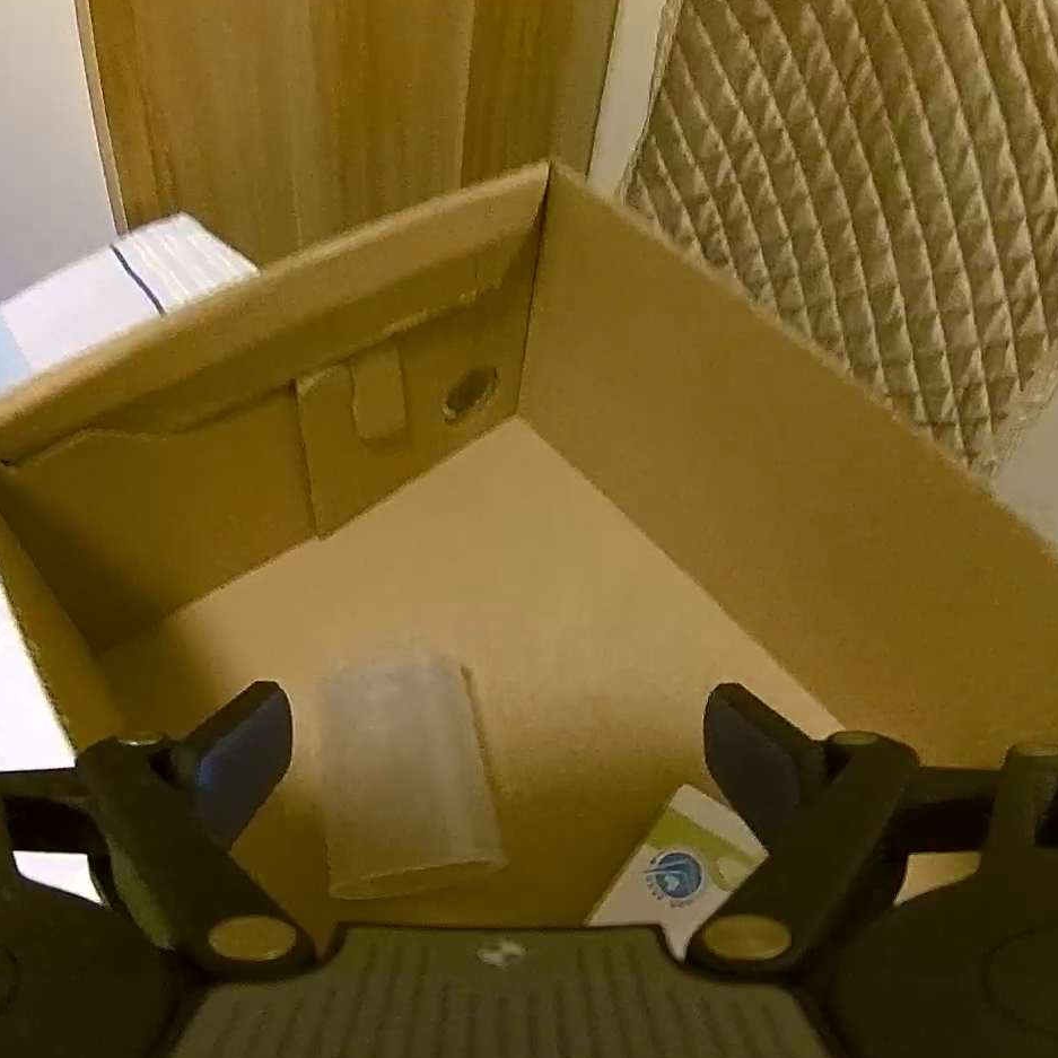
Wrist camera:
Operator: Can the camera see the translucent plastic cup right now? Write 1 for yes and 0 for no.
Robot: 1
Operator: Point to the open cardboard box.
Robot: [746, 472]
